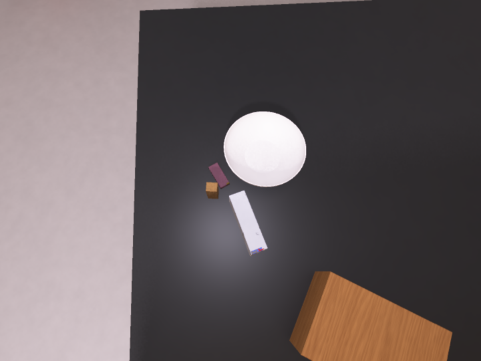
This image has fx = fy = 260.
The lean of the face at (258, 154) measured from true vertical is 90°.
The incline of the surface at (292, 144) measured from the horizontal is 42°.
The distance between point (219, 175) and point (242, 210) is 10 centimetres.
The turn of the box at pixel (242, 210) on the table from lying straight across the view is 69°.
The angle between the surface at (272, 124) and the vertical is 44°.
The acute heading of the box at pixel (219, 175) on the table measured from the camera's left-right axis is 59°.
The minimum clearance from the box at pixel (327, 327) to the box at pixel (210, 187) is 22 centimetres.
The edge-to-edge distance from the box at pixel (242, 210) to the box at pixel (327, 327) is 10 centimetres.
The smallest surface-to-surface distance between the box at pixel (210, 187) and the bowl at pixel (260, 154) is 4 centimetres.
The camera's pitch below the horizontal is 71°.
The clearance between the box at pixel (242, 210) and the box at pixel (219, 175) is 3 centimetres.
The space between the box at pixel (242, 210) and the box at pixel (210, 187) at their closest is 2 centimetres.
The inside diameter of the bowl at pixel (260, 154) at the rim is 16 centimetres.
